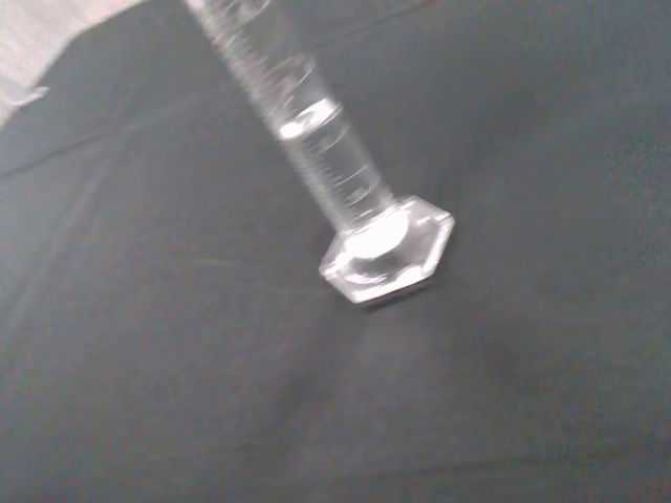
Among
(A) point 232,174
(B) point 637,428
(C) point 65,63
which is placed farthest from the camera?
(C) point 65,63

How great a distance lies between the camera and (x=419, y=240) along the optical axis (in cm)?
28.0

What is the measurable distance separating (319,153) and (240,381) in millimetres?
107

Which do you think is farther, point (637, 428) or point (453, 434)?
point (453, 434)

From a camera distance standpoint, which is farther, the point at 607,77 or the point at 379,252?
the point at 607,77

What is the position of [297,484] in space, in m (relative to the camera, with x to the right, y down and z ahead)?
(-0.015, 0.084, 0.232)

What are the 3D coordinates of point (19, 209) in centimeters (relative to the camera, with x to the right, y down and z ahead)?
(-26.5, -3.6, 53.7)

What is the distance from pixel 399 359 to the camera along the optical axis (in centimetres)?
24.9

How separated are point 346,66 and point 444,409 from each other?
0.29 m

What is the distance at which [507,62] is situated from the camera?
358 millimetres

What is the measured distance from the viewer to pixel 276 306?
30.5 cm

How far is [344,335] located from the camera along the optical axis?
27.1 cm

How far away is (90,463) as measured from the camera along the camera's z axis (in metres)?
0.29

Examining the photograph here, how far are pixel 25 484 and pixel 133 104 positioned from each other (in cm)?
37.5

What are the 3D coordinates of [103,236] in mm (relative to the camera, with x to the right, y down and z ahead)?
(-159, -11, 435)

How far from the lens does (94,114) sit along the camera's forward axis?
0.61 m

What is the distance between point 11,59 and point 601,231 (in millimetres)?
2050

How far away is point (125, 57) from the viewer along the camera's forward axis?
69.1cm

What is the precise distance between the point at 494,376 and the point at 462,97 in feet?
0.60

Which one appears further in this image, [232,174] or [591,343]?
[232,174]

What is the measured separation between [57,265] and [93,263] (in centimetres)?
4.0

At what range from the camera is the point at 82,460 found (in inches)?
11.55

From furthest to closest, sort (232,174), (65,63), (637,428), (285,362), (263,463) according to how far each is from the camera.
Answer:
(65,63)
(232,174)
(285,362)
(263,463)
(637,428)
